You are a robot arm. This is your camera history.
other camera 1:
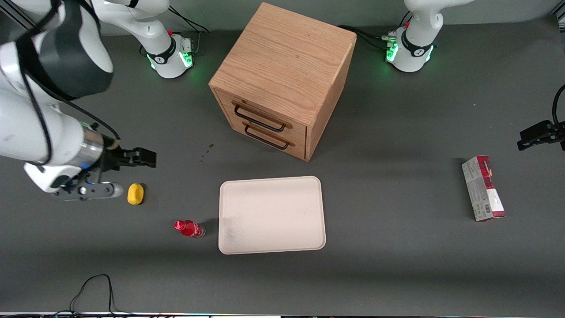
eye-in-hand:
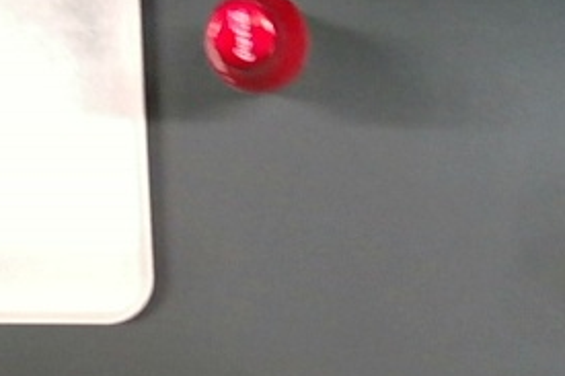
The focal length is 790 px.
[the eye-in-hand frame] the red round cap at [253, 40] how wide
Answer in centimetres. 5.3 centimeters
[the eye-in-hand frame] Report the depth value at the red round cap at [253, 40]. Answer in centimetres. 38.6 centimeters
